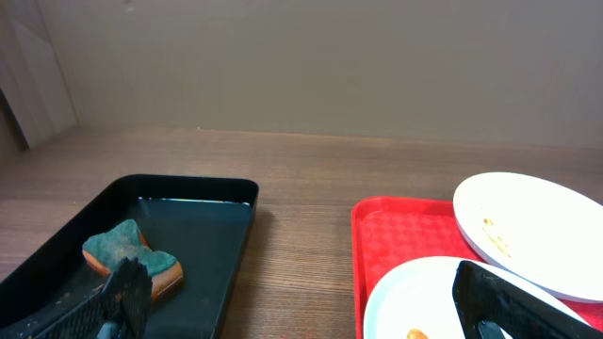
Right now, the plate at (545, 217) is 41 cm from the gripper tips.
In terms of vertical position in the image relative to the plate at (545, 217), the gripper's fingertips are further down.
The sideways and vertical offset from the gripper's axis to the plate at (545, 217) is 30 cm right and 14 cm down.
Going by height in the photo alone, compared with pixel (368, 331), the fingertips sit higher.
